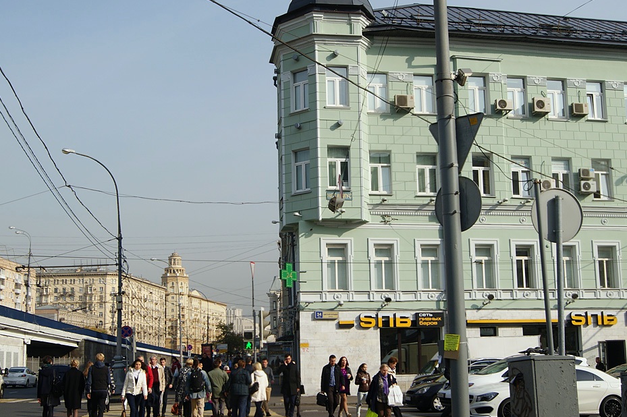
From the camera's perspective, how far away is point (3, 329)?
59.8m

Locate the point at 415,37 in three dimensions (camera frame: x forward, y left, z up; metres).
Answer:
(37.06, -4.75, 7.97)

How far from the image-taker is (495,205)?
122 feet

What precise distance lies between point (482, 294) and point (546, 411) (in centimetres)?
2978

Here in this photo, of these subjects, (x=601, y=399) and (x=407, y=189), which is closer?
(x=601, y=399)

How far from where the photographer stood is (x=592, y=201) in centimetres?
3796

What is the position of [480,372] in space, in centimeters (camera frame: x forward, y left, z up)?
(2206, -469, -458)

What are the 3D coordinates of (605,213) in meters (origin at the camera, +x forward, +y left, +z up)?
(38.01, -13.99, -0.25)

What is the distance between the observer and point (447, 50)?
10.2 metres

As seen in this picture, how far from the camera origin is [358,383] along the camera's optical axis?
22.4m

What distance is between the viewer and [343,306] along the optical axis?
35.2 meters

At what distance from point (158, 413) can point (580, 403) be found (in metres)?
11.9

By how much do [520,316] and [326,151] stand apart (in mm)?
11770

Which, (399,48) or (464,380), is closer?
(464,380)

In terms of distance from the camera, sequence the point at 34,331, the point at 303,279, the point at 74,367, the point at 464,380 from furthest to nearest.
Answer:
the point at 34,331, the point at 303,279, the point at 74,367, the point at 464,380

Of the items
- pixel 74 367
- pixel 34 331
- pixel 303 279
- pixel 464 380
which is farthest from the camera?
pixel 34 331

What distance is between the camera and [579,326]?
121ft

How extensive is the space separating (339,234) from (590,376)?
55.3ft

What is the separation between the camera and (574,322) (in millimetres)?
36732

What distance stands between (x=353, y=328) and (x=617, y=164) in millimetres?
15380

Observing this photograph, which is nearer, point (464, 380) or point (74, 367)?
point (464, 380)

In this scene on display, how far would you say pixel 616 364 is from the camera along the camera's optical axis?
123ft

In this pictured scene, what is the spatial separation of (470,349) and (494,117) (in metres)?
11.4
